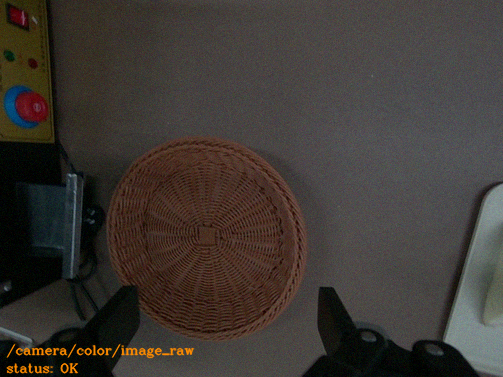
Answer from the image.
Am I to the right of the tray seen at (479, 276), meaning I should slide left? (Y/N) N.
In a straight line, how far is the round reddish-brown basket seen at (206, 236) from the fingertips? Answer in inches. About 12.3in.
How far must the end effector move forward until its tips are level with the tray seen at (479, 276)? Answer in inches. About 9.2in.
